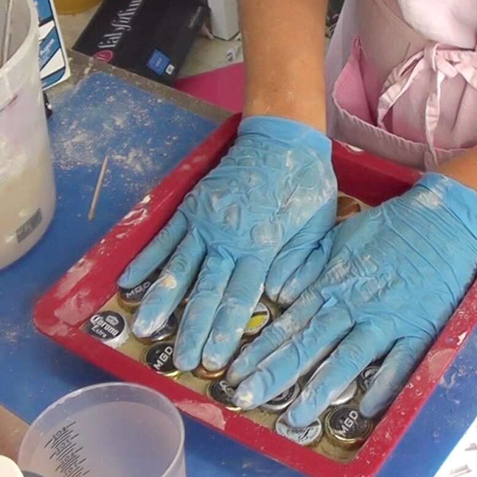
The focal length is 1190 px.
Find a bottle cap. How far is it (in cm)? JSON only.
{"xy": [344, 393], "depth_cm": 79.2}
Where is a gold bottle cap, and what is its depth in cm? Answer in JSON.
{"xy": [347, 427], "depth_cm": 77.0}
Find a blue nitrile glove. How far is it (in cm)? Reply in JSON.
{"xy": [374, 299], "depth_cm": 82.8}
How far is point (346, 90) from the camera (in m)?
1.017
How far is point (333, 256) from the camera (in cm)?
85.9
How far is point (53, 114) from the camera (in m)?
1.010
